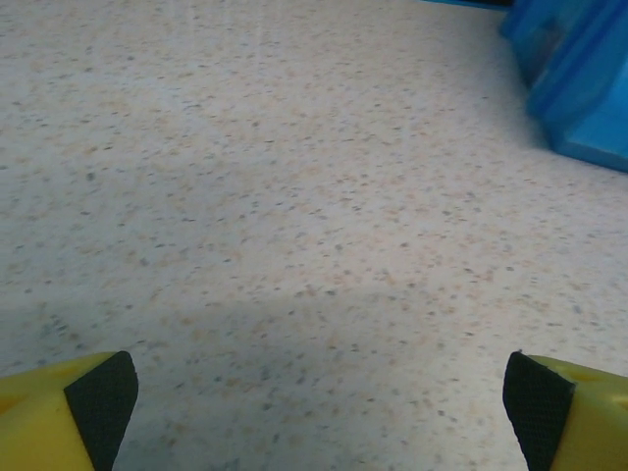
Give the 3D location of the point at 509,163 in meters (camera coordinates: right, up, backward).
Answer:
(0.135, 0.049, -0.262)

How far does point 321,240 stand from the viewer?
191mm

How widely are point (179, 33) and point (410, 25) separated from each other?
21.5cm

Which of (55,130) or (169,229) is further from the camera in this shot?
(55,130)

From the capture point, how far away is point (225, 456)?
0.426 ft

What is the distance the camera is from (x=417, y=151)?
0.248 m

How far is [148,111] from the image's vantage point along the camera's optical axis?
0.222m

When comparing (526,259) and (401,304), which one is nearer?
(401,304)

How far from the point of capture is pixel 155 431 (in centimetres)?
13.0

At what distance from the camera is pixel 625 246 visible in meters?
0.235

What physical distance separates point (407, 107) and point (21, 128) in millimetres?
237

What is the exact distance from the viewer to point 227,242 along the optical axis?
180mm

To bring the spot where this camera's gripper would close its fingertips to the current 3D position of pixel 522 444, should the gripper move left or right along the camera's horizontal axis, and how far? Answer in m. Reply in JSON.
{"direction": "right", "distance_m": 0.046}

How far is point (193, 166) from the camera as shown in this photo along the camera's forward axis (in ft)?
0.668

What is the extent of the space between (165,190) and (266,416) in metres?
0.117

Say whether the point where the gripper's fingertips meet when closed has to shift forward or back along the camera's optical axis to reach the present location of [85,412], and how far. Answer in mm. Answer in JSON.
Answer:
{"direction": "back", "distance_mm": 18}

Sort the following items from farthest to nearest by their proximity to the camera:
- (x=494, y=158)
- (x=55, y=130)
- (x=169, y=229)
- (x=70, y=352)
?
(x=494, y=158)
(x=55, y=130)
(x=169, y=229)
(x=70, y=352)

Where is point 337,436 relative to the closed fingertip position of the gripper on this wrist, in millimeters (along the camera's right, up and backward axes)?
(7, -40, -48)

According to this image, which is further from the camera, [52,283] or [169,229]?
[169,229]

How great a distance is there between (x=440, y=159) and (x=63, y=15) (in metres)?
0.276

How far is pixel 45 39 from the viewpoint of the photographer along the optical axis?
0.242 meters

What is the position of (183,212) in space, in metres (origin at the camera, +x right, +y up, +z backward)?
(-0.063, 0.011, -0.185)

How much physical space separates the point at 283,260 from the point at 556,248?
6.38 inches

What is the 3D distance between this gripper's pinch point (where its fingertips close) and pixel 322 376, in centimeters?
6.4

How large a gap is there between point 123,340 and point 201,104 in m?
0.150

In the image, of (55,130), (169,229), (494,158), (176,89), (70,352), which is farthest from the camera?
(494,158)

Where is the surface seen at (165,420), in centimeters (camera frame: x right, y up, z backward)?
(-5.2, -6.5, -13.3)
